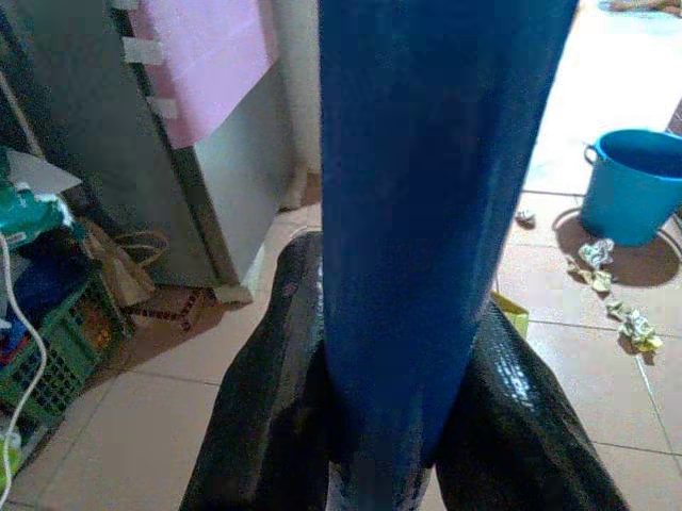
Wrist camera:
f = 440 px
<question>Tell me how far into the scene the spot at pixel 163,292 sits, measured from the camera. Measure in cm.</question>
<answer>It's 110 centimeters away.</answer>
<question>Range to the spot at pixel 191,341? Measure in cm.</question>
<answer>Its depth is about 104 centimeters.</answer>
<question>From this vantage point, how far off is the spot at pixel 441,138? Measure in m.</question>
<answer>0.05 meters.</answer>
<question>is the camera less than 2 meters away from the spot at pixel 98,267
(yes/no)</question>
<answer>Yes</answer>
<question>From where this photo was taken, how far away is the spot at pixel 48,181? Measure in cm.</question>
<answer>Roughly 72 centimeters from the viewpoint.</answer>
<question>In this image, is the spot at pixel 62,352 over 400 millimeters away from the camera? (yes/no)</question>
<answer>Yes</answer>
